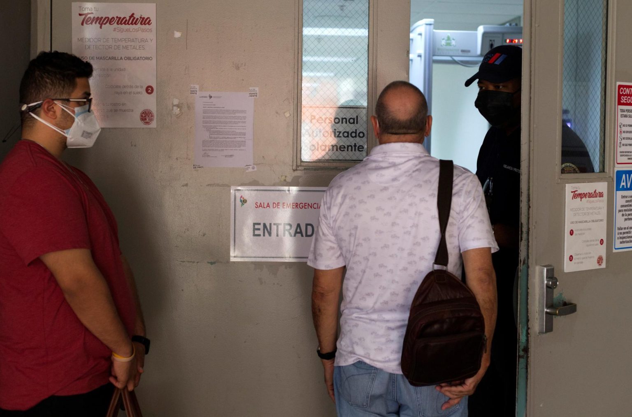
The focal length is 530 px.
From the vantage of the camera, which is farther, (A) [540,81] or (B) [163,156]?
(B) [163,156]

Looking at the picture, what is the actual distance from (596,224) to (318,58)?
4.54ft

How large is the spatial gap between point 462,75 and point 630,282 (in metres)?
3.63

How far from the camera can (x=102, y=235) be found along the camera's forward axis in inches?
67.3

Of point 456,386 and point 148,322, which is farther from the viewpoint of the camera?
point 148,322

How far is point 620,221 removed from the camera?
7.17 ft

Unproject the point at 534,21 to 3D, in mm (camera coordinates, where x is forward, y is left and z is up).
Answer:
(1953, -799, 684)

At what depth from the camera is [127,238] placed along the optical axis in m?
2.44

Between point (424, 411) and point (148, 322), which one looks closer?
point (424, 411)

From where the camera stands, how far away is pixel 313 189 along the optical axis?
8.05 ft

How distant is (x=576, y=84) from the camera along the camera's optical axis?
7.06ft

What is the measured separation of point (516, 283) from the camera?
7.11 feet

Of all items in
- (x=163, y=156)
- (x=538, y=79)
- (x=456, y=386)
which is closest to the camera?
(x=456, y=386)

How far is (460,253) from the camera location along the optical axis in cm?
171

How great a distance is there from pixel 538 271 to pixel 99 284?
4.99 ft

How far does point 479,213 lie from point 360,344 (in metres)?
0.55

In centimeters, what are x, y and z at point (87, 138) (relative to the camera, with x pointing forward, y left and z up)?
(184, 78, 24)

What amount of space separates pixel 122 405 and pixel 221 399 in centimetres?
46

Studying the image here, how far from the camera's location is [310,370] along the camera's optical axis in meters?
2.47

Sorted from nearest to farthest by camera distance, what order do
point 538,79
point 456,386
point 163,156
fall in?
1. point 456,386
2. point 538,79
3. point 163,156

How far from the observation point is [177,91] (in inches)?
95.2

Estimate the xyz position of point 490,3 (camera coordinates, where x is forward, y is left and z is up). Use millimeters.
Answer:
(6480, -2116, 2496)

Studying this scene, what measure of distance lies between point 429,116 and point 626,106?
37.8 inches
